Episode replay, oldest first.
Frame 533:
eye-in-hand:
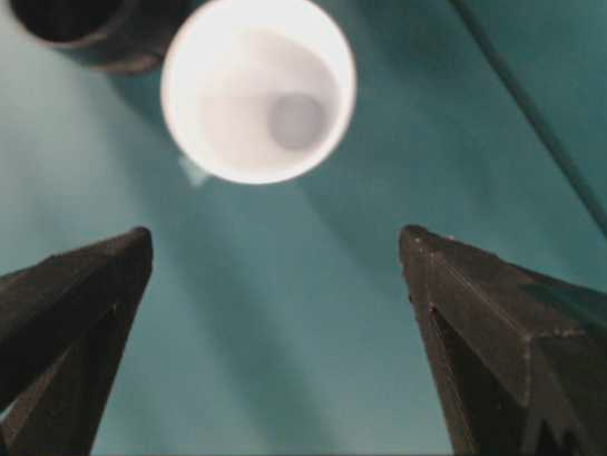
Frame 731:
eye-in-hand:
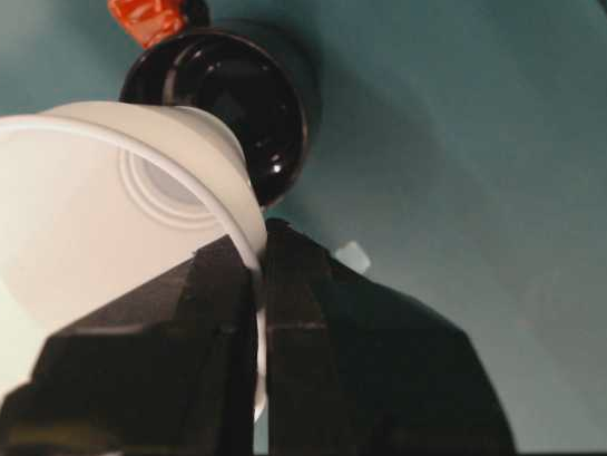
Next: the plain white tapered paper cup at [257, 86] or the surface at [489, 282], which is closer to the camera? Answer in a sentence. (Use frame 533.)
It looks like the surface at [489, 282] is nearer.

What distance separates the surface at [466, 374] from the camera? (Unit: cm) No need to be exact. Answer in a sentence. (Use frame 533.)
It's about 10 centimeters away.

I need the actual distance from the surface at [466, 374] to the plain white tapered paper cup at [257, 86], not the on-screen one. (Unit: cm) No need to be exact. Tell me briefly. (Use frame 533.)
Around 25 centimeters, point to point.

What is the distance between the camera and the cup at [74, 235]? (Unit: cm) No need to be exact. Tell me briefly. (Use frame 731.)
Roughly 16 centimeters from the viewpoint.

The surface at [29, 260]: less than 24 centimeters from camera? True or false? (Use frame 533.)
false

